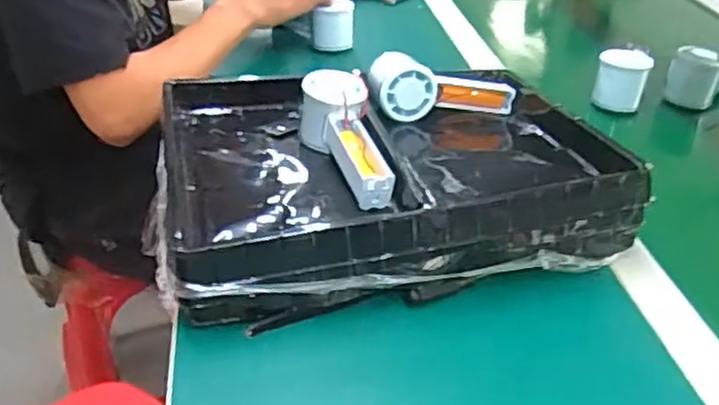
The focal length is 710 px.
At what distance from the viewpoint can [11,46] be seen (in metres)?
0.77

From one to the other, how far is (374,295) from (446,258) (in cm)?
6.1

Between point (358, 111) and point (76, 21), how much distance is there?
326 mm

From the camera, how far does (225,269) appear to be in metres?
0.49

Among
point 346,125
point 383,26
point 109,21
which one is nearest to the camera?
point 346,125

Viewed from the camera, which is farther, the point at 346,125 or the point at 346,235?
the point at 346,125

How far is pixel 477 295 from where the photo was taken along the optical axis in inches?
21.62

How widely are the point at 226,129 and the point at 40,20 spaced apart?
229mm

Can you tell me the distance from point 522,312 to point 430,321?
0.07 metres

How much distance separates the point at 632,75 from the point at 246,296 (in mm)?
534

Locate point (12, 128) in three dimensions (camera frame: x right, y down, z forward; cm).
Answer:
(-42.3, -9.0, 86.0)

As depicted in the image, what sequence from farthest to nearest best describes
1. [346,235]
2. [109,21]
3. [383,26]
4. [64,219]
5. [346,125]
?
1. [383,26]
2. [64,219]
3. [109,21]
4. [346,125]
5. [346,235]

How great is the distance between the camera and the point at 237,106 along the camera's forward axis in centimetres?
70.5

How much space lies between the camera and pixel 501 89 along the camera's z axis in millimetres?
756

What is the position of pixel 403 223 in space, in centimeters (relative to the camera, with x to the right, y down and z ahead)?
(3.2, 1.5, 51.1)

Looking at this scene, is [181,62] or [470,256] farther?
[181,62]

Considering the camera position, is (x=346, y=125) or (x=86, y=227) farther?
(x=86, y=227)

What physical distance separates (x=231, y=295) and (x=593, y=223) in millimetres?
280

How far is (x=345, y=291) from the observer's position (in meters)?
0.52

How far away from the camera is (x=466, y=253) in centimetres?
53.3

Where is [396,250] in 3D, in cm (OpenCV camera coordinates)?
(2.7, 3.5, 51.5)

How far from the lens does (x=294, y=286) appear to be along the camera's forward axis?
0.51m

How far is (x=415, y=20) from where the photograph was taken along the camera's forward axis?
1145 mm
